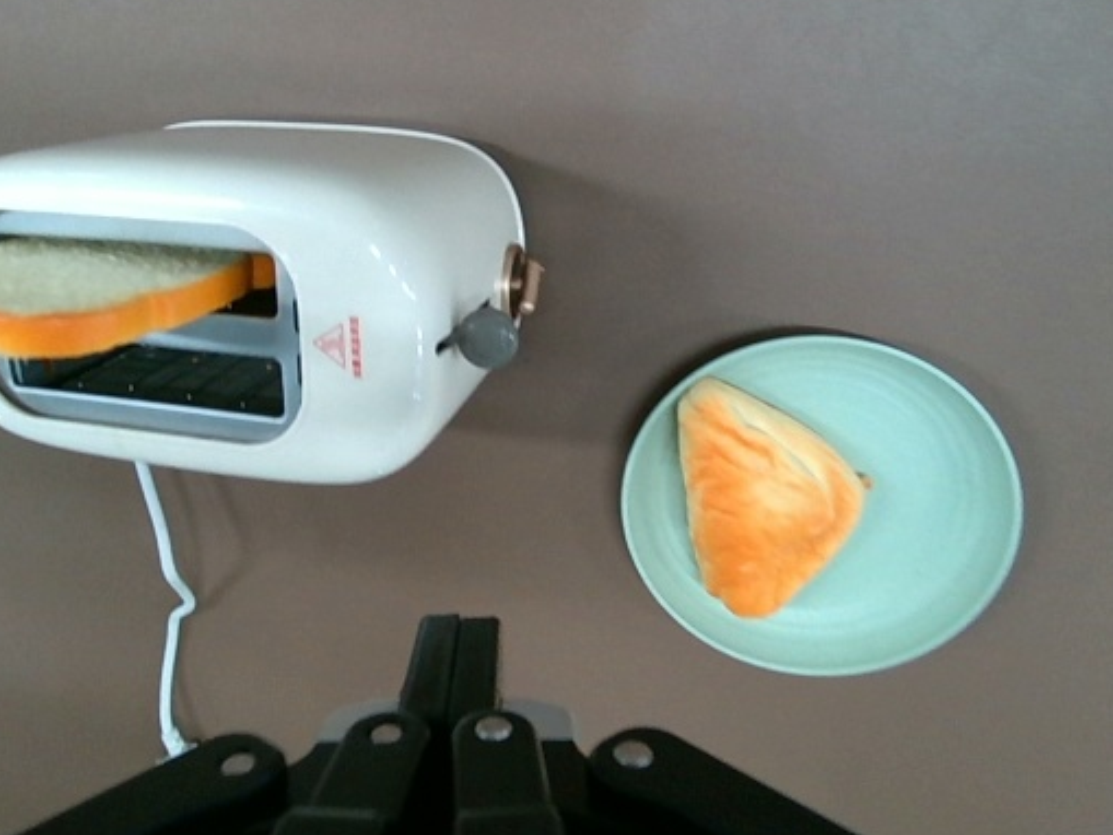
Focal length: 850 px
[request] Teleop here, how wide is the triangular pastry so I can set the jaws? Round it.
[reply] 11 centimeters
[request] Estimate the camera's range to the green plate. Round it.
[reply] 44 centimeters
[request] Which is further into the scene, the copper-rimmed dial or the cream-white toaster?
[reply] The copper-rimmed dial
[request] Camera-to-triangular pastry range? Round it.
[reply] 42 centimeters
